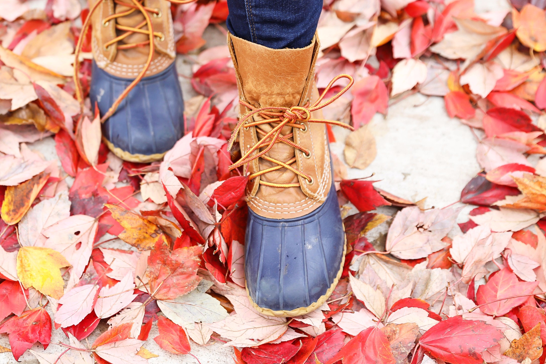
Q: Is the tan leather boot upper at pixel (308, 135) less than 100 centimetres away from where the picture was taken? Write 1 for yes and 0 for no.
A: 1
Q: Say the depth of the point at (72, 192). Answer in a sentence.
A: The distance from the camera to the point at (72, 192) is 70.5 centimetres.
Q: What distance is there between the point at (72, 192) and the duck boot at pixel (286, 179)? Answer in a sentence.
A: The vector from the point at (72, 192) to the duck boot at pixel (286, 179) has a length of 25.9 centimetres.
Q: need distance the navy blue rubber boot shell at pixel (294, 258) to the point at (359, 214)
Answer in a sentence.
A: The direct distance between the navy blue rubber boot shell at pixel (294, 258) and the point at (359, 214) works out to 11.2 centimetres.
Q: Camera distance of the navy blue rubber boot shell at pixel (294, 258)? Answer in a sentence.
A: The navy blue rubber boot shell at pixel (294, 258) is at a depth of 61.4 centimetres.
Q: between the point at (387, 112) and the point at (359, 214) which is further from camera
Answer in a sentence.
A: Between the point at (359, 214) and the point at (387, 112), the one that lies farther from the camera is the point at (387, 112).
